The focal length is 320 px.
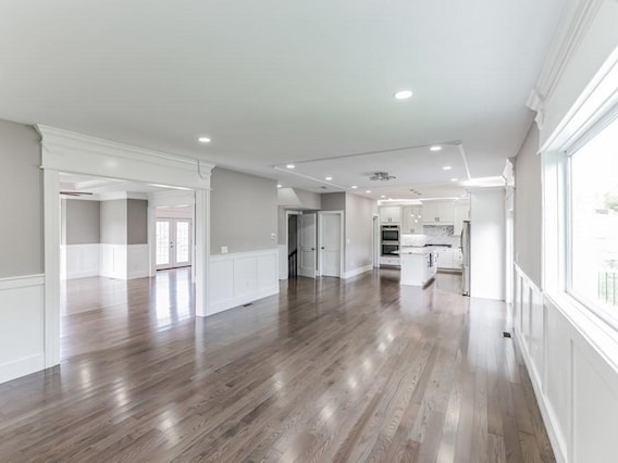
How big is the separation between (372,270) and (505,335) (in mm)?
6606

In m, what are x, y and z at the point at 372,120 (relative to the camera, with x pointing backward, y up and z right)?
(-3.11, 1.07, 0.61)

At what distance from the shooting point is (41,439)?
7.00ft

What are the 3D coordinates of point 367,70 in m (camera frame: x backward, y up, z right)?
(-2.13, 1.07, 0.38)

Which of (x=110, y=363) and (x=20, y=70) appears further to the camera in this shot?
(x=110, y=363)

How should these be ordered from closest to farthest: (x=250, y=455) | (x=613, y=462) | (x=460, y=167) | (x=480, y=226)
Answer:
(x=613, y=462)
(x=250, y=455)
(x=460, y=167)
(x=480, y=226)

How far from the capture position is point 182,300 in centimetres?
637

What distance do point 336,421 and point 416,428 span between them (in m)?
0.57

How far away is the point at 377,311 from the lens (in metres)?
5.60

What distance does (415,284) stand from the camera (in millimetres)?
8163

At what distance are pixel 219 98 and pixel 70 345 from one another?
3589 mm

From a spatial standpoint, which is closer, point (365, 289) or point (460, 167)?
point (460, 167)

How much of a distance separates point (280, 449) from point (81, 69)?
111 inches

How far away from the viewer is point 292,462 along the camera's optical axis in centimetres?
197

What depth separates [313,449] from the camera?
209cm

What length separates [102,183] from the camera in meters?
7.40

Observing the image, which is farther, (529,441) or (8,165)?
(8,165)

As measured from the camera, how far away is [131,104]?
2672 millimetres

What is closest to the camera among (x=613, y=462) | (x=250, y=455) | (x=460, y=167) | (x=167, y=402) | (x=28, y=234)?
(x=613, y=462)

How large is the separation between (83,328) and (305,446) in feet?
13.1

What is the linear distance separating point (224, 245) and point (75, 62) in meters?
3.84

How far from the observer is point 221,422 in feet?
7.79

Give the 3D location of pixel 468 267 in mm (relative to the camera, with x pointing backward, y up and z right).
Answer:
(-6920, -771, 3366)
